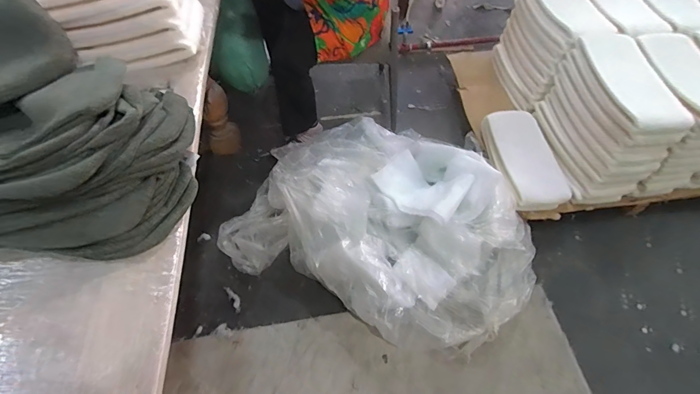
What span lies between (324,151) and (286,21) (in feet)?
1.861

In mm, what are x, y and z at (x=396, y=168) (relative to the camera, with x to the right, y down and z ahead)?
(167, -101, 1313)

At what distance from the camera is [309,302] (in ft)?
4.326

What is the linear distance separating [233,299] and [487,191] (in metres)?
0.952

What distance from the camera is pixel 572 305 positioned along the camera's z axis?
156.1cm

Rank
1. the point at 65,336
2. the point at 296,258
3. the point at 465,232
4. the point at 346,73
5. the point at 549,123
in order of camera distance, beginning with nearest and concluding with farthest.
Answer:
1. the point at 65,336
2. the point at 465,232
3. the point at 296,258
4. the point at 549,123
5. the point at 346,73

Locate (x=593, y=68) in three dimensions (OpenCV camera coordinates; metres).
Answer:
(0.843, -0.446, 1.277)

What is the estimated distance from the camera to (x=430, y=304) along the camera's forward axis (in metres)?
1.194

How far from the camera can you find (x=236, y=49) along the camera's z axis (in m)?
1.621

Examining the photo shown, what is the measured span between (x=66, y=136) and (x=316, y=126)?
1.185 meters

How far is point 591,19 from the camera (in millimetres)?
1367

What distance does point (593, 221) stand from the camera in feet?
4.724

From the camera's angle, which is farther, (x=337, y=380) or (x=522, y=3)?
(x=522, y=3)

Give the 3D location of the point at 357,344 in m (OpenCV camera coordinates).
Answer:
(0.026, 0.487, 1.216)

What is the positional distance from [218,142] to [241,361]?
89.0 cm

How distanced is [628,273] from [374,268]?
94.9 centimetres

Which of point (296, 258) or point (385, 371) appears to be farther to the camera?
point (296, 258)

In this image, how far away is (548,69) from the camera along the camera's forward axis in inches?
56.80

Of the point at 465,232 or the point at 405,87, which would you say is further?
the point at 405,87

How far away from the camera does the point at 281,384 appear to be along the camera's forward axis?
1.179 m

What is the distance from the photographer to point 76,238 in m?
0.584

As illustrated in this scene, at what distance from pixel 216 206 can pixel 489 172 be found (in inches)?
42.70

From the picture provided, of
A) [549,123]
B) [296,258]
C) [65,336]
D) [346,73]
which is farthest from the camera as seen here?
[346,73]
